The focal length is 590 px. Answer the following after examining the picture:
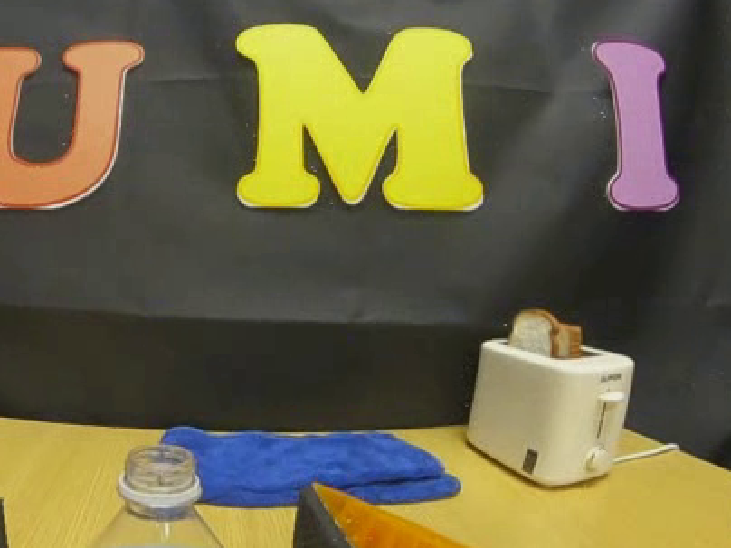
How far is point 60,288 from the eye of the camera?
0.621 m

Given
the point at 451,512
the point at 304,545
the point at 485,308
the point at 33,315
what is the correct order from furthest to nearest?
the point at 485,308, the point at 33,315, the point at 451,512, the point at 304,545

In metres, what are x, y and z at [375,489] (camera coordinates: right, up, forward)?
(0.023, -0.231, 0.529)

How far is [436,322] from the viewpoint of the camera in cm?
73.7

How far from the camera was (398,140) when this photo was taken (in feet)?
2.403

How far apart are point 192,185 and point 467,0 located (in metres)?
0.524

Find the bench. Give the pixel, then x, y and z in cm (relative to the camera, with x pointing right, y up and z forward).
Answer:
(0, 472), at (-33.5, -22.9, 44.8)

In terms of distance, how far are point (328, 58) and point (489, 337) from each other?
1.502ft

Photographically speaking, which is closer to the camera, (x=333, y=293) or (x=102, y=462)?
(x=102, y=462)

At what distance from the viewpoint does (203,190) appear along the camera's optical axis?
0.673m

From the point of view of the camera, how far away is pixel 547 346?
63.4 cm

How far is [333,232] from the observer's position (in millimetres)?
706

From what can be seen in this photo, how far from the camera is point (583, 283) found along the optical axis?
812 millimetres

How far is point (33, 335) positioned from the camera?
24.07 inches

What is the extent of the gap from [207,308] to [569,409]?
0.426m

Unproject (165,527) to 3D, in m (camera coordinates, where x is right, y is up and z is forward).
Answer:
(-0.056, -0.092, 0.158)

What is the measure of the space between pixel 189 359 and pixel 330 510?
55.3cm

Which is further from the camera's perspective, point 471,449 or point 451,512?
point 471,449
